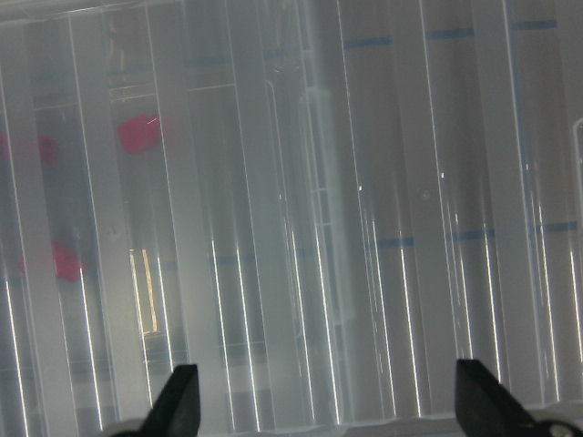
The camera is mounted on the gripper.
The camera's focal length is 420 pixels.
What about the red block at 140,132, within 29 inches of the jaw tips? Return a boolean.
True

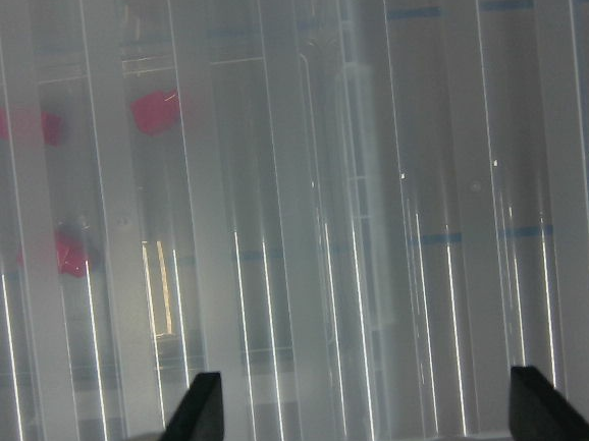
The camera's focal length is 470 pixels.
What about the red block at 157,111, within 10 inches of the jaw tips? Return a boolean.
False

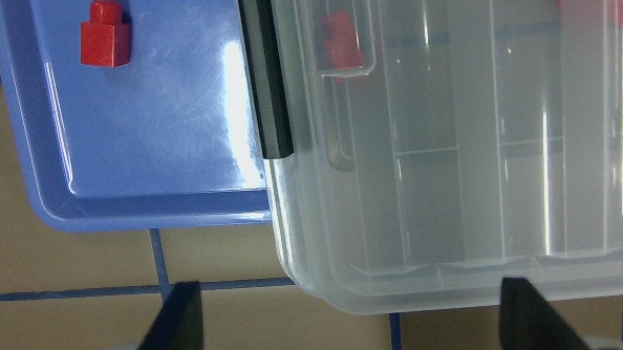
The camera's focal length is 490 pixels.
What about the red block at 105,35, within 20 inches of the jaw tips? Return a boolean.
True

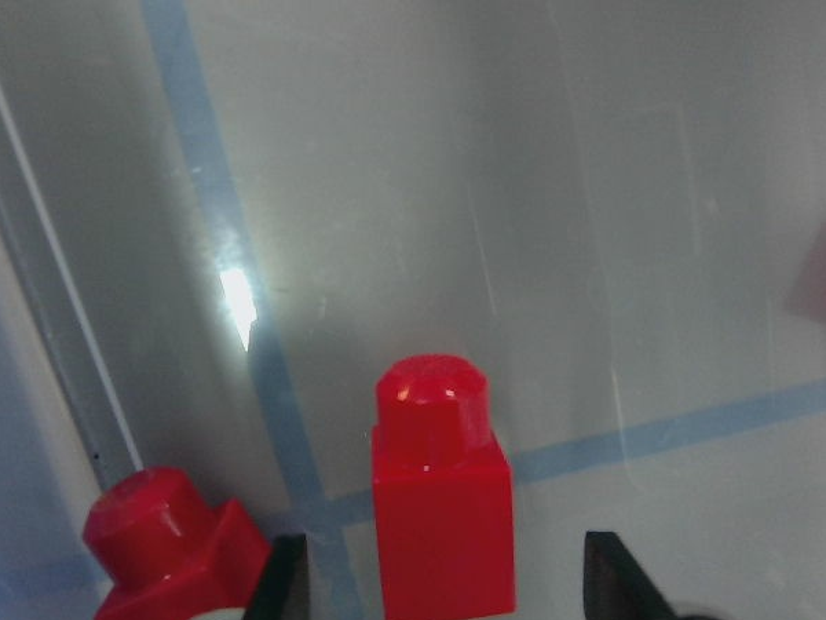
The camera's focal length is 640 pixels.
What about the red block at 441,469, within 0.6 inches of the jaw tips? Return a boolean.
False

